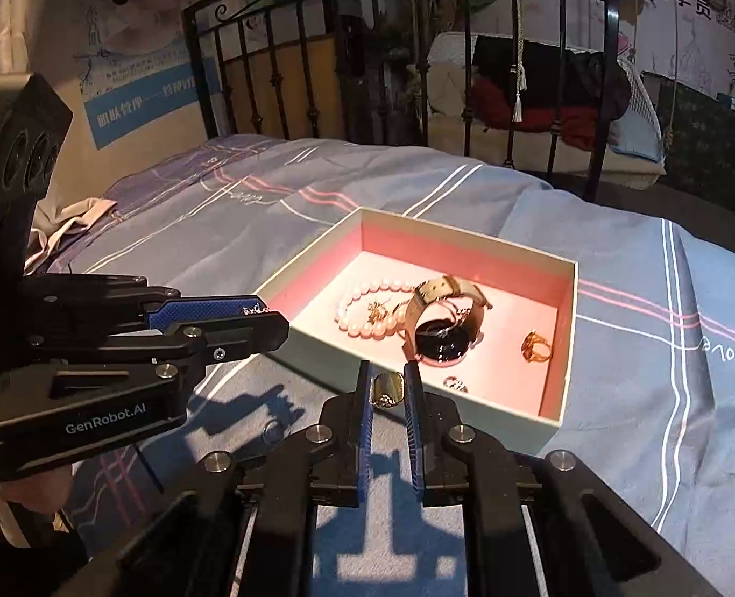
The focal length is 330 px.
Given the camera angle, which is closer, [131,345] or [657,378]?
[131,345]

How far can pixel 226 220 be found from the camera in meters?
0.401

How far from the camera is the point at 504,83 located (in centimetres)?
108.4

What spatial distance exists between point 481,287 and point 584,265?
117mm

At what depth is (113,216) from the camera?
1.624 feet

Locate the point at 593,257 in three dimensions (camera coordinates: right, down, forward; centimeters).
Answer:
(23.1, -4.0, 28.1)

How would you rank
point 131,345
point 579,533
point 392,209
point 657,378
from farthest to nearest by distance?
1. point 392,209
2. point 657,378
3. point 131,345
4. point 579,533

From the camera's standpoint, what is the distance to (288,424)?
0.627ft

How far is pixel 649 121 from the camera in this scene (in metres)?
0.889

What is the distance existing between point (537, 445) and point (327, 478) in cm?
12.5

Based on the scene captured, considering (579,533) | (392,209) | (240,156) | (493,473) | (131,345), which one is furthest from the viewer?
(240,156)

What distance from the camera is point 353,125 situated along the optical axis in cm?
86.3

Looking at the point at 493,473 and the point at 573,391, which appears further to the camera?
the point at 573,391

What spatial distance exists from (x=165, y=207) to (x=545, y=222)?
562mm

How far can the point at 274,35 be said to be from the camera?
721 millimetres

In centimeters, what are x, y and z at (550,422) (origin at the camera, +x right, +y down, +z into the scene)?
(8.3, 5.8, 12.8)

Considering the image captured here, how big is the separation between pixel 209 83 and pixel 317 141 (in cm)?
74.0

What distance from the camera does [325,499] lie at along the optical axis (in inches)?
2.61

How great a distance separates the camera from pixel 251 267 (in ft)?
1.010

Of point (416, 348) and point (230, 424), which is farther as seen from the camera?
point (416, 348)

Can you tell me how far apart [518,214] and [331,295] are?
0.228 meters

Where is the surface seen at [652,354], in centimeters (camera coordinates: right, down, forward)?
(22.6, 4.8, 18.9)

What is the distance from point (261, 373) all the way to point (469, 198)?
0.307m
